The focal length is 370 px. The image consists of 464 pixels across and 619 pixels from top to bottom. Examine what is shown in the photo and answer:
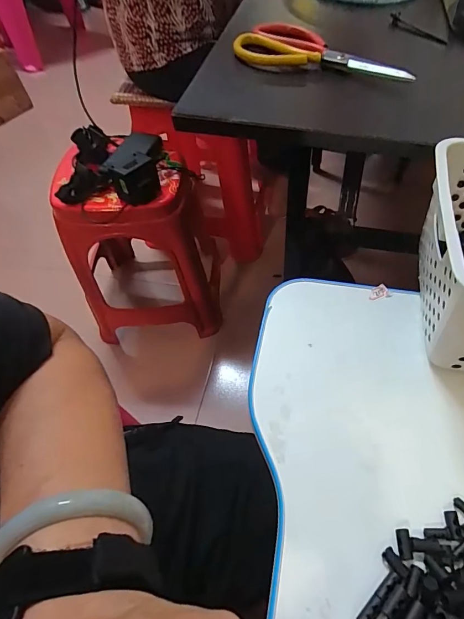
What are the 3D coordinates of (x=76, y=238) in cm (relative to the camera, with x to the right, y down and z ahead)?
(-31.3, -14.7, 87.5)

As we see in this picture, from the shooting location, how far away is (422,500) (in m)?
0.243

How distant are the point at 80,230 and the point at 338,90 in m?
0.610

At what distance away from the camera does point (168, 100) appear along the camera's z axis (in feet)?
3.075

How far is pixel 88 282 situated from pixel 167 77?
49.9 centimetres

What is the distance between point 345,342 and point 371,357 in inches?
1.07

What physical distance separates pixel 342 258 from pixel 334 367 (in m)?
0.349

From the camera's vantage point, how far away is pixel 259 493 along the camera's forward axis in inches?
15.12

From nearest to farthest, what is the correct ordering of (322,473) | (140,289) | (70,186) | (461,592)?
(461,592)
(322,473)
(70,186)
(140,289)

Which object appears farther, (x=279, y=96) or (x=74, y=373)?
(x=279, y=96)

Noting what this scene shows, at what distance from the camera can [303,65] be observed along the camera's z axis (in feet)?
1.423

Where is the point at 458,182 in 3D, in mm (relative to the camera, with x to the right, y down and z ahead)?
(236, -130, 349)

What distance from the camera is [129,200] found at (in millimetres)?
789

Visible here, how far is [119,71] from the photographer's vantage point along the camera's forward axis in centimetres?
210.4

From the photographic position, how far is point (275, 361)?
32.7 centimetres

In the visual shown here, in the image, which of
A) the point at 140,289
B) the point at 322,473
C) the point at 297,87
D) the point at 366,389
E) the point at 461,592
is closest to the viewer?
the point at 461,592

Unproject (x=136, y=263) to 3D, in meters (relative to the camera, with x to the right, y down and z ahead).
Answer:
(-0.285, -0.141, 1.285)

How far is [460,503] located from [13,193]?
2.251 meters

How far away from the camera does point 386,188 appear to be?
1.367 metres

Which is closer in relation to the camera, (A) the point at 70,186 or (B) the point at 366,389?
(B) the point at 366,389

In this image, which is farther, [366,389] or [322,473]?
[366,389]

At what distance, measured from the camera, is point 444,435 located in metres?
0.269

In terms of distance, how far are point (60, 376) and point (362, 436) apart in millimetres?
223
